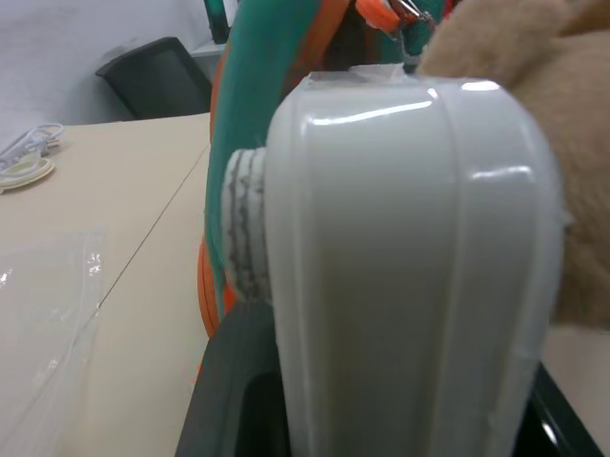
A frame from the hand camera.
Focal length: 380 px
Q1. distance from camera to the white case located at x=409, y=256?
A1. 0.057 m from the camera.

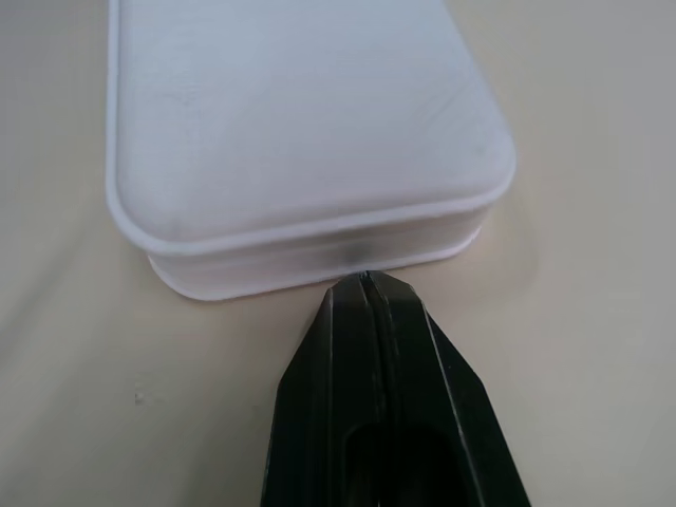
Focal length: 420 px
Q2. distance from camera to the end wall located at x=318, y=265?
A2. 0.094 m from the camera.

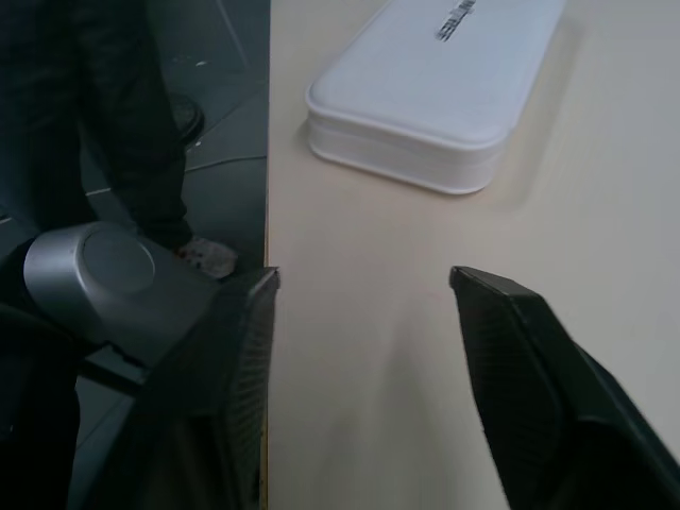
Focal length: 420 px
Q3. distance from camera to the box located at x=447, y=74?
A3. 0.179 m from the camera.

